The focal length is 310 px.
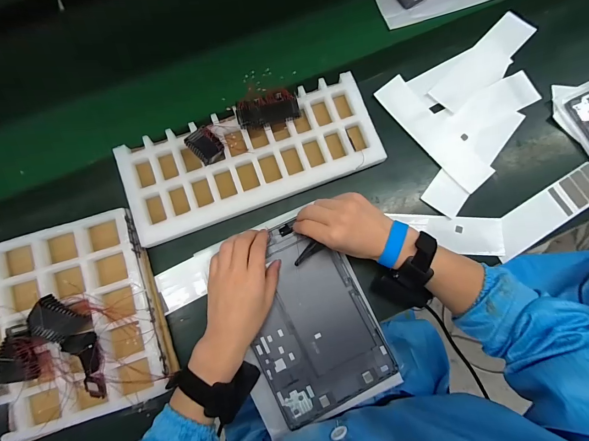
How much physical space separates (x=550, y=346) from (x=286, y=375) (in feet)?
0.987

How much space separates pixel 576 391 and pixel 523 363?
0.063m

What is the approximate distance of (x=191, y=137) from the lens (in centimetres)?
42.7

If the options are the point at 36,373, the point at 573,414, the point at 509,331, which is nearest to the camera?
the point at 573,414

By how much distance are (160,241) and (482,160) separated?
1.648 feet

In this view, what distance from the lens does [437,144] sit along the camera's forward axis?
0.482 meters

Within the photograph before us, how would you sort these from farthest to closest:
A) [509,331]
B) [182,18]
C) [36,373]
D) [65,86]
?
[65,86]
[182,18]
[36,373]
[509,331]

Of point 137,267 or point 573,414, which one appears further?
point 137,267

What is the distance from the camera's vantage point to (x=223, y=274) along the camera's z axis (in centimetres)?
38.7

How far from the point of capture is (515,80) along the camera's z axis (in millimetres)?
506

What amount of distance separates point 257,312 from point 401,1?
57.2 cm

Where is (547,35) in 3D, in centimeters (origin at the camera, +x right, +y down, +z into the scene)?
(42.6, -31.1, 51.4)

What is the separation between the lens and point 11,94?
66.7cm

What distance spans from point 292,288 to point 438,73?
0.420 metres

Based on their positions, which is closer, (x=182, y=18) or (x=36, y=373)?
(x=36, y=373)

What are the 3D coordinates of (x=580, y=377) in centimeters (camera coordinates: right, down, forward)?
(24.9, 13.7, 26.5)

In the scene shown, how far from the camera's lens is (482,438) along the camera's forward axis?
0.893 ft

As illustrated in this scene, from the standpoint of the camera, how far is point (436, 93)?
49.6 centimetres

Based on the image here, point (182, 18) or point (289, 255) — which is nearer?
point (289, 255)

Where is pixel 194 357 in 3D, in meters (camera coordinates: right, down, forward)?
(-0.118, 0.162, 0.361)

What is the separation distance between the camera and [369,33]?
515mm

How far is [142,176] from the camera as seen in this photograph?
465 mm

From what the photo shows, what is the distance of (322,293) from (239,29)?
0.608 metres
